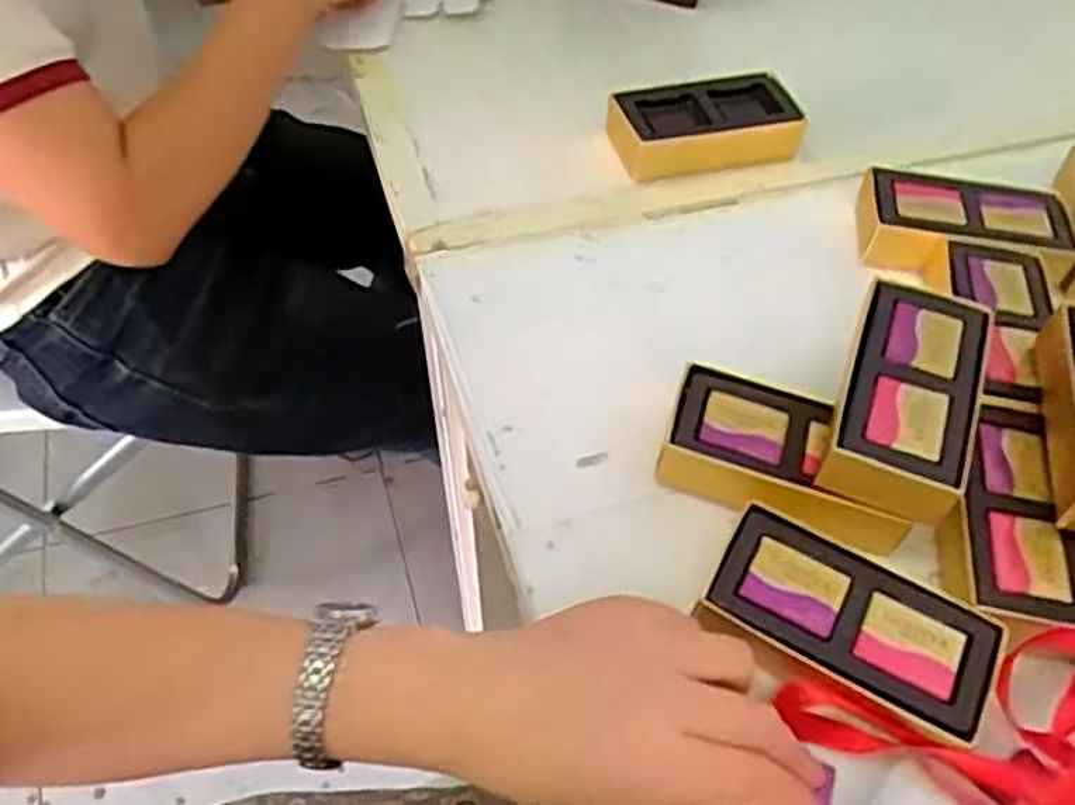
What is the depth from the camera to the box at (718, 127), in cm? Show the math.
Edges: (609, 140), (803, 112)
Actual size across the view ≈ 12.7 cm
Size in the image = √((803 − 609)² + (140 − 112)²) = 196 px
Focal length ≈ 900 px
Distance from the camera = focal length × actual size ÷ size in the image = 900 × 12.7 ÷ 196 = 58.3 cm
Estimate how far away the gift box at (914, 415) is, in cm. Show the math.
Edges: (941, 296), (883, 511)
Actual size across the view ≈ 10.3 cm
Size in the image = √((941 − 883)² + (511 − 296)²) = 223 px
Distance from the camera = focal length × actual size ÷ size in the image = 900 × 10.3 ÷ 223 = 41.6 cm
